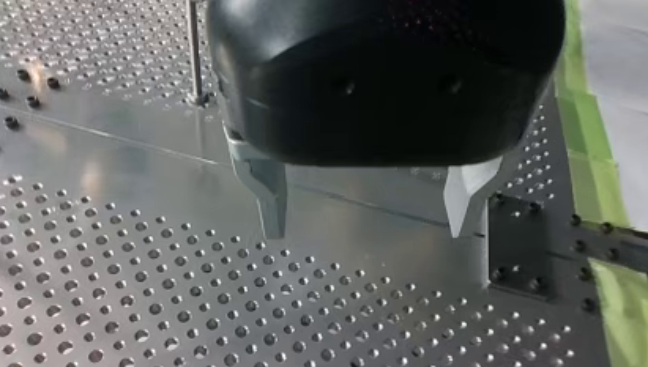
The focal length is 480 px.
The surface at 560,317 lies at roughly 0.365 m from the camera.
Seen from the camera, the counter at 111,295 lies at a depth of 0.326 m.
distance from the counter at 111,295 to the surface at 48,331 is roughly 0.042 m
